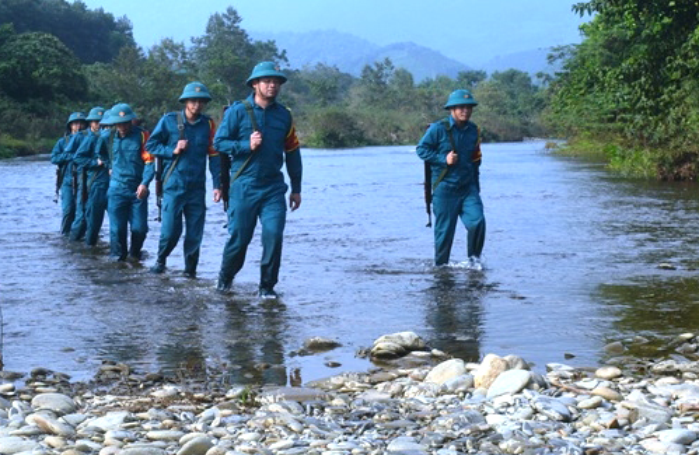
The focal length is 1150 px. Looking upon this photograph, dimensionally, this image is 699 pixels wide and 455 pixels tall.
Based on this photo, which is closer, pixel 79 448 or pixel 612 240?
pixel 79 448

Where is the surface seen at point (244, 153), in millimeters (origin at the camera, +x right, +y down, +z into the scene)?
(-949, -673, 10574)

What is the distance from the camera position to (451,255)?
14.2 metres

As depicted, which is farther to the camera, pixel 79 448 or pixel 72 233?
pixel 72 233

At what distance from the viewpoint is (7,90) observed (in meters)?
61.7

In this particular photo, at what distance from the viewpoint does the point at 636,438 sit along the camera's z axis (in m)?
5.58

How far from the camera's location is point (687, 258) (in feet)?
42.3

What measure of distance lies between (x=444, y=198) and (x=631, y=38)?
16439 mm

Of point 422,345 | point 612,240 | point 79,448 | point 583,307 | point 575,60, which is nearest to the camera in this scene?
point 79,448

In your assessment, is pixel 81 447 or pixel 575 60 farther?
pixel 575 60

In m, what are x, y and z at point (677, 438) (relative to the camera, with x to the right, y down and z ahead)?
(1.57, 1.02, 5.43)

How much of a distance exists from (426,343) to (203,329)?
1973mm

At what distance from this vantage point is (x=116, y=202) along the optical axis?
1416 centimetres

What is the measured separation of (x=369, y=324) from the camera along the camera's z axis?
31.5 feet

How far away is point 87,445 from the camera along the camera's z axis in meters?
5.71

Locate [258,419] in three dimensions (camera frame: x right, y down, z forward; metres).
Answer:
(-0.49, 1.03, 6.22)

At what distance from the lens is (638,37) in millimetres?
26176

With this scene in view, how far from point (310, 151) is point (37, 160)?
18.7 meters

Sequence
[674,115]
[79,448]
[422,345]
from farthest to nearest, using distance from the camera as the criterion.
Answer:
1. [674,115]
2. [422,345]
3. [79,448]

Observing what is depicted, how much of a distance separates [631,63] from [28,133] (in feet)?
132

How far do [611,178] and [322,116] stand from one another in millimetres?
46549

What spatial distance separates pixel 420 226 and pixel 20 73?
4779 centimetres

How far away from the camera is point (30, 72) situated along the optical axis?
6223 centimetres
